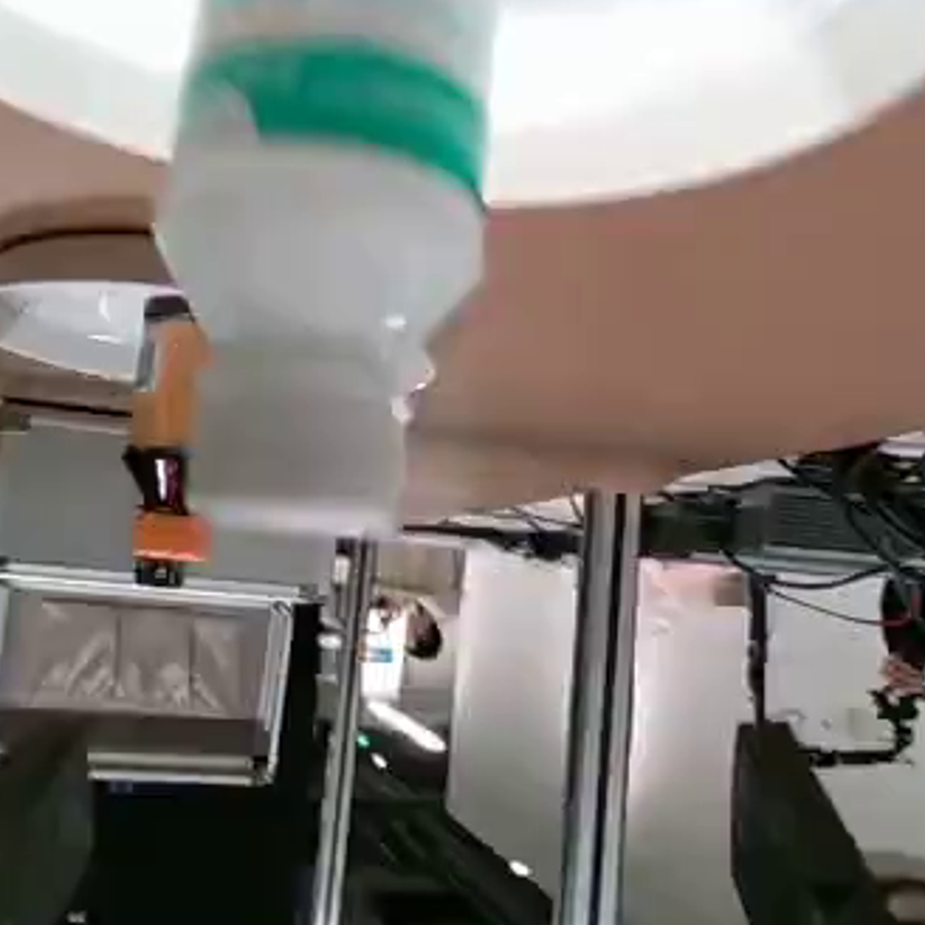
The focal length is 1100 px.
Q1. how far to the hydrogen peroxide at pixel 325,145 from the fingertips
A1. 0.084 m

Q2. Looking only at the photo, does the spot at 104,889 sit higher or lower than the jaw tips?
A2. lower

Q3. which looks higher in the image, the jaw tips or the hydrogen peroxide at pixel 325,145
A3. the hydrogen peroxide at pixel 325,145

